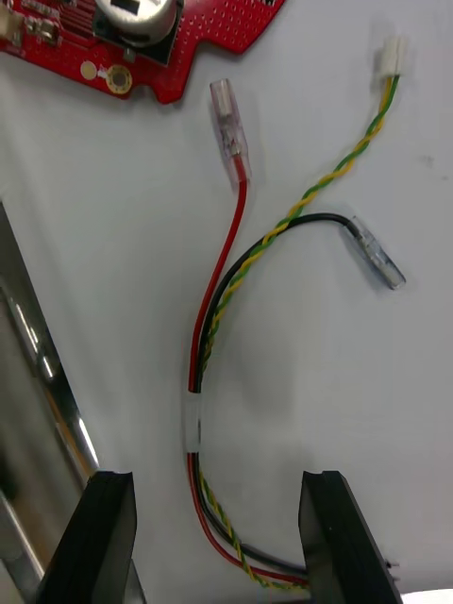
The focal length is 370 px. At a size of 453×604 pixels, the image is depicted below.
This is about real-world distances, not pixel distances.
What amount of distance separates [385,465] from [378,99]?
0.111 m

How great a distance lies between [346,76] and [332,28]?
11 millimetres

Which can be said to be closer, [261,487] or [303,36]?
[303,36]

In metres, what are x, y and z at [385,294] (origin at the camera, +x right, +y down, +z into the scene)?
(0.047, -0.002, 0.105)

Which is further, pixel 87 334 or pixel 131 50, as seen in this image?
pixel 87 334

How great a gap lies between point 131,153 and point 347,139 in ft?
0.182

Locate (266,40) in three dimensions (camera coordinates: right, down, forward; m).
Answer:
(0.011, -0.062, 0.087)

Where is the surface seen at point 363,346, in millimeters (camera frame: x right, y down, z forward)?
(43, 13, 110)

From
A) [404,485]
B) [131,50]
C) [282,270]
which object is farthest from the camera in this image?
[404,485]

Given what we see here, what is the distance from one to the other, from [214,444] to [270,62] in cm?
11.2

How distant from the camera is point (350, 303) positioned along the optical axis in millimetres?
106

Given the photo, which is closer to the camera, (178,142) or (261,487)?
(178,142)

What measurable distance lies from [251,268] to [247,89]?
0.148 feet

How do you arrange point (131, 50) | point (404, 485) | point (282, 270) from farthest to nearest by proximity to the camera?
point (404, 485), point (282, 270), point (131, 50)

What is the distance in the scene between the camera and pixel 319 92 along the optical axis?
0.295 feet

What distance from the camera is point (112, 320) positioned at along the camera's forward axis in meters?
0.113

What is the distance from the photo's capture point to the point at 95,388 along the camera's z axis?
12.1cm

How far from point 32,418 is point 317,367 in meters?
0.093

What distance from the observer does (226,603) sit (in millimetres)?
149

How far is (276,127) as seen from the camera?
0.093 m

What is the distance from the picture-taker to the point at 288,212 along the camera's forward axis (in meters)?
0.099

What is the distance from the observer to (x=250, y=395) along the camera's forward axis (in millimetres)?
118

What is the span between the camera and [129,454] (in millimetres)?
128
